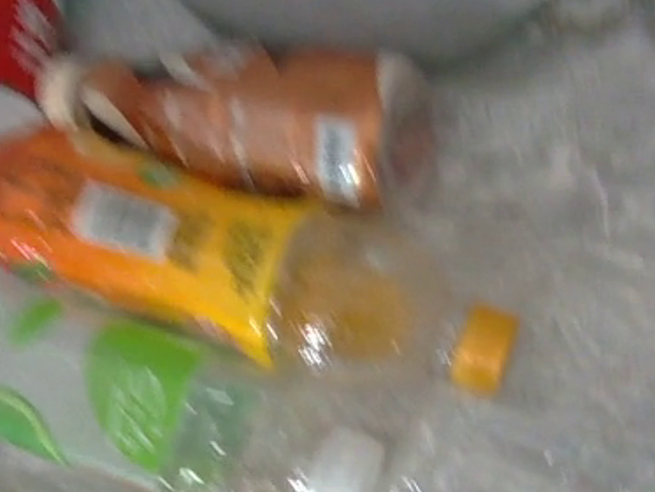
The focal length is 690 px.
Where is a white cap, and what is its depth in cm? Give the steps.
Location: (348, 461)
Opposite edges: (311, 461), (373, 490)
Apparent size = sqrt((373 - 311)^2 + (490 - 461)^2) = 68 px
Real size ≈ 2.4 cm
Depth = focal length * real size / apparent size = 690 * 2.4 / 68 = 24.4 cm
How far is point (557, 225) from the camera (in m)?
0.28
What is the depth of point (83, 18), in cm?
32.0
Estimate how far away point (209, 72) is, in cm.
24.6
